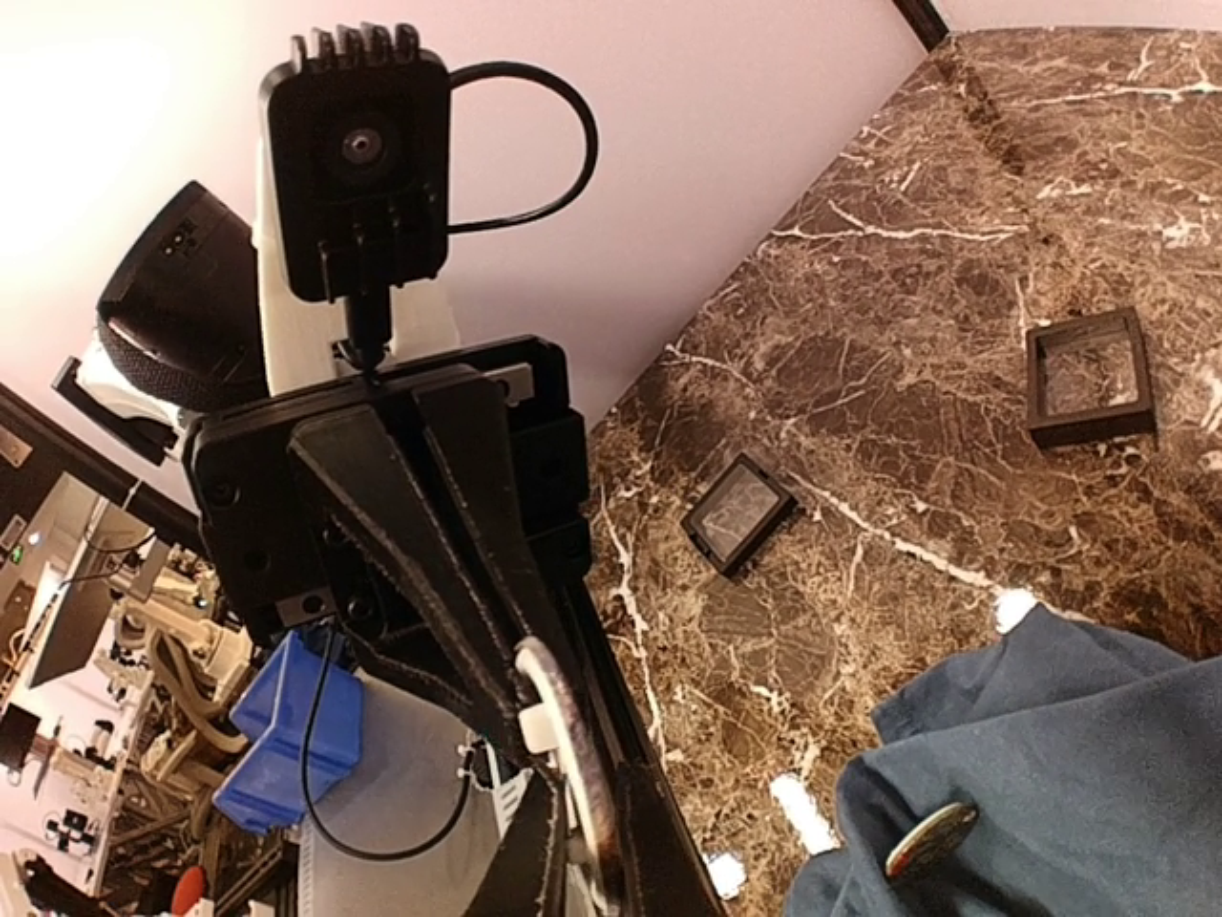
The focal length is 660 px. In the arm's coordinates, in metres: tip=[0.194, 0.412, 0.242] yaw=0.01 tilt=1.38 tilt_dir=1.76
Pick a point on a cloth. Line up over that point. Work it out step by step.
Cloth: pixel (1075, 730)
Where the gripper would land: (943, 885)
Gap right in the image ≈ 0.066 m
Gap up in the image ≈ 0.027 m
Image right, in the arm's axes = (cos(yaw), sin(yaw)) = (cos(0.01), sin(0.01)) = (1.000, 0.010)
Image up, in the arm's axes = (-sin(yaw), cos(yaw)) = (-0.010, 1.000)
Move = gap right × image right + gap up × image up = 0.066 × (1.000, 0.010) + 0.027 × (-0.010, 1.000) = (0.066, 0.028) m
Goal = tip + move = (0.194, 0.412) + (0.066, 0.028) = (0.260, 0.440) m
Distance to move = √(0.066² + 0.028²) = 0.072 m
Lined up before the move (within 0.02 m)? 0.072 ≥ 0.02, so no
